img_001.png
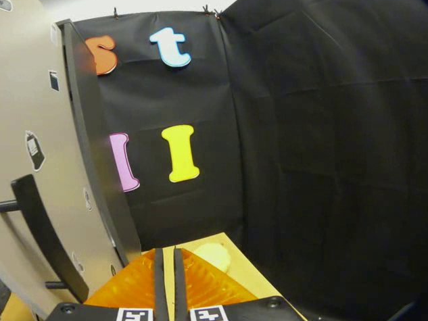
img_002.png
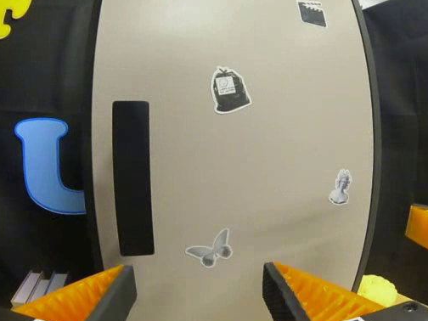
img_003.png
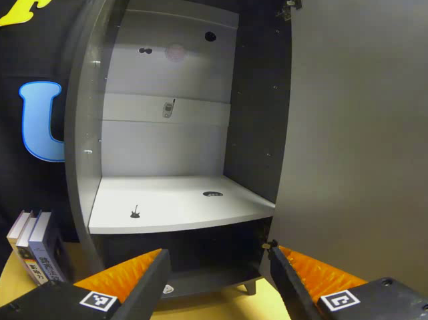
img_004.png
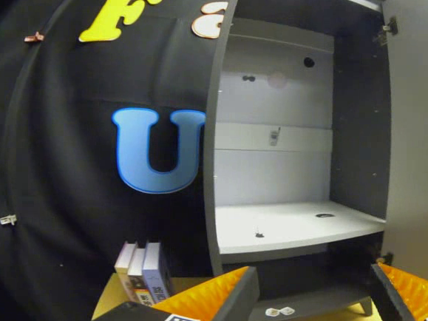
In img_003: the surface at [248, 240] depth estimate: 49.9 centimeters.
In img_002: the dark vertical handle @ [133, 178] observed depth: 25.6 centimeters.
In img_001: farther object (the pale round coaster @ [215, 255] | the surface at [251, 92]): The surface at [251, 92].
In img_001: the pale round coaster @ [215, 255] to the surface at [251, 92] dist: 83.4 centimeters.
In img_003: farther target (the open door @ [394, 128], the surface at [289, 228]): The surface at [289, 228].
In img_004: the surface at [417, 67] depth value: 27.8 centimeters.
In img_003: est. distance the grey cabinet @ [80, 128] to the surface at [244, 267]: 49.1 centimeters.
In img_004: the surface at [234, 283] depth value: 12.9 centimeters.
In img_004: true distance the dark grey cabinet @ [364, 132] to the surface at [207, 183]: 41.4 centimeters.
